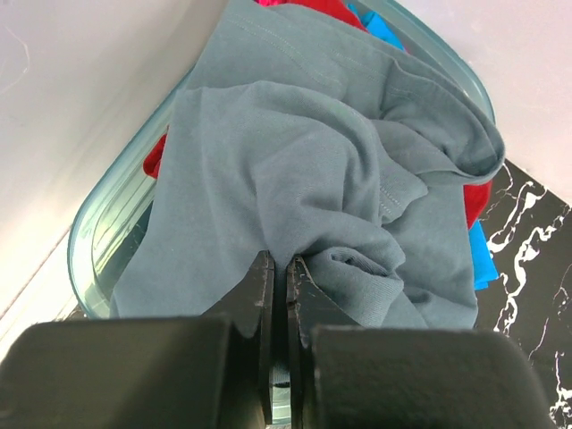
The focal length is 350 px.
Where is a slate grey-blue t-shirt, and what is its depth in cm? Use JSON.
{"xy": [314, 169], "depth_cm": 15.0}
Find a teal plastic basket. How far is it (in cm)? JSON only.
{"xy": [94, 242], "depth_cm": 25.7}
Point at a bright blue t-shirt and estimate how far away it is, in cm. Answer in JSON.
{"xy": [483, 262], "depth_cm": 25.9}
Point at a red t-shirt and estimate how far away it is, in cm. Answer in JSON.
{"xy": [478, 201], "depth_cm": 26.0}
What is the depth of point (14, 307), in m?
0.322
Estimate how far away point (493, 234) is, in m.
0.392
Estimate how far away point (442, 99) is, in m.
0.229
